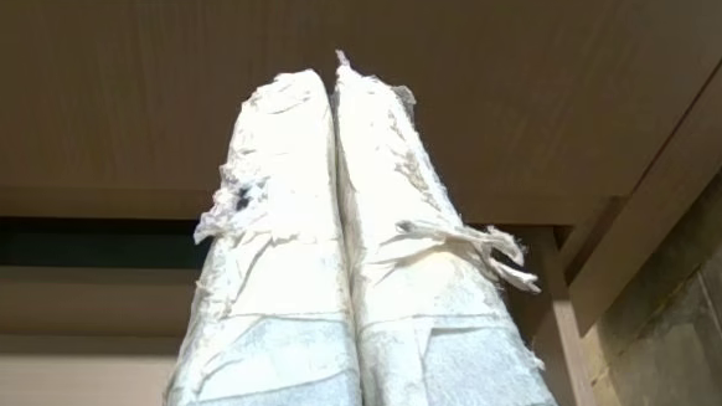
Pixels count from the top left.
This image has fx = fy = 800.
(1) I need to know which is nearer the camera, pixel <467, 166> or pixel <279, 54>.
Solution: pixel <279, 54>
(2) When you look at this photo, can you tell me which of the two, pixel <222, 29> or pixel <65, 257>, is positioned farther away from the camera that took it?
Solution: pixel <65, 257>
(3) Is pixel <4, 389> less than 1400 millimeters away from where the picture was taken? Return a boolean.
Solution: true
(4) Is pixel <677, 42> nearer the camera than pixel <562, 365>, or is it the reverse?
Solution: pixel <677, 42>
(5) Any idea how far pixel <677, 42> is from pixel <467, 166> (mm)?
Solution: 189 millimeters
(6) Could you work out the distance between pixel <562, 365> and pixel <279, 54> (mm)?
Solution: 410 millimeters
